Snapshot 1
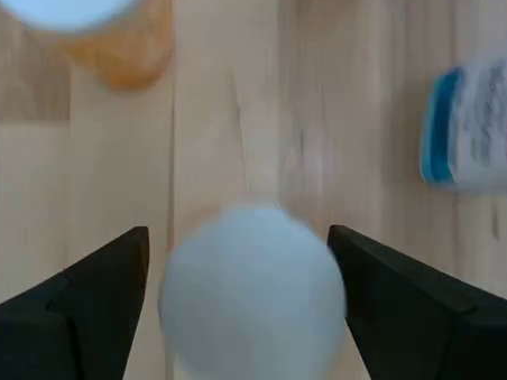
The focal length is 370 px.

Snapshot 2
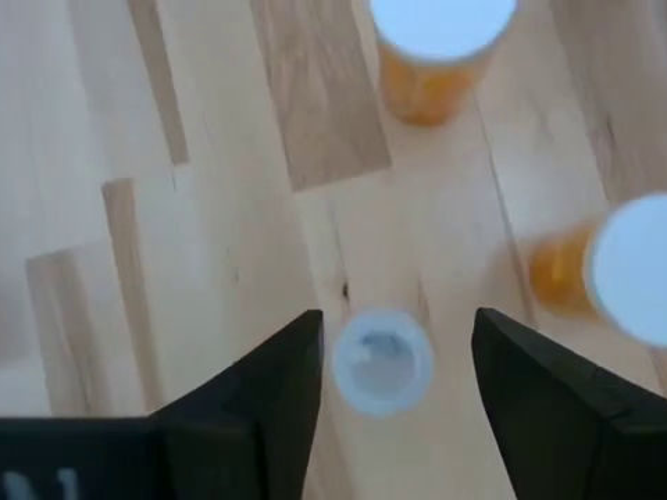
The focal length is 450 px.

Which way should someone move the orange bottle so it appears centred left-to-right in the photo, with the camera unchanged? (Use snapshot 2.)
left
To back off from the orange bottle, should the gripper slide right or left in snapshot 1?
right
